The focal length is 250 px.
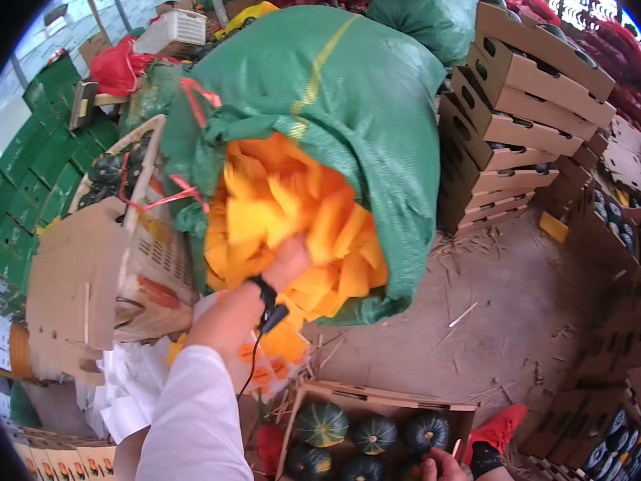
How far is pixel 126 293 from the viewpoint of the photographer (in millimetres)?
356

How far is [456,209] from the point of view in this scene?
1.838ft

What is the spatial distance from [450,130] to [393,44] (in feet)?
1.161

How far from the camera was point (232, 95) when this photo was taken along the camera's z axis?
0.312m

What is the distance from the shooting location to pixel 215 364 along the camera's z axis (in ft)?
0.788

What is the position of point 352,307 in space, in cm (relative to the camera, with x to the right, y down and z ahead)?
(7.2, 15.2, 54.1)

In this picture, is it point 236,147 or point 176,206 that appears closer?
point 236,147

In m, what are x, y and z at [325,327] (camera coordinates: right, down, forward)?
(0.010, 0.215, 0.586)

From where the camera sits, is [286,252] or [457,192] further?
[457,192]

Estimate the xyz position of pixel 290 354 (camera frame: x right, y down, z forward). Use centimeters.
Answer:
(-7.7, 28.5, 56.7)

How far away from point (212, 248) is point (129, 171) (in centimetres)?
36.5

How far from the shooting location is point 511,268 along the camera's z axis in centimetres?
57.0

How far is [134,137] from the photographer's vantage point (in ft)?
2.083

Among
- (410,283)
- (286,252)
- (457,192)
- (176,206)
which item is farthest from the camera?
(176,206)

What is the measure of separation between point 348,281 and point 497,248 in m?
0.483

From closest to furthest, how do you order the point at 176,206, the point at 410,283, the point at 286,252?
the point at 410,283
the point at 286,252
the point at 176,206

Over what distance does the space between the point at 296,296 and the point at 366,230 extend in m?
0.244

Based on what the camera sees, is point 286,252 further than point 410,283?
Yes

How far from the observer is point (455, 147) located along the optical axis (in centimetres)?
48.6

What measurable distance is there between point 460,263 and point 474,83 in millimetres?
471

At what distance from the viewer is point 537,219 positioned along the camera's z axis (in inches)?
24.55

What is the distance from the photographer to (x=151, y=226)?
48.4 cm

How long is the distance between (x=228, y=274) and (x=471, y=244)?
665 mm
